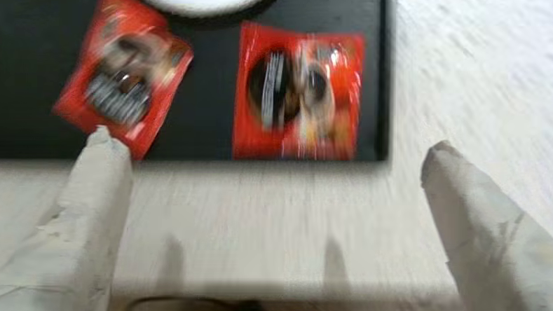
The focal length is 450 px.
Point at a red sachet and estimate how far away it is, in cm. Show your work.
Position in the image: (122, 85)
Endpoints: (81, 54), (174, 94)
Span in the image = sqrt((174 - 81)^2 + (94 - 54)^2) = 101 px
Actual span ≈ 6.1 cm
Depth = focal length * actual span / span in the image = 450 * 6.1 / 101 = 27.2 cm
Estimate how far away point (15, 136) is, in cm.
29.2
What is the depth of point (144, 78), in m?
0.262
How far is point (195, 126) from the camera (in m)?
0.267
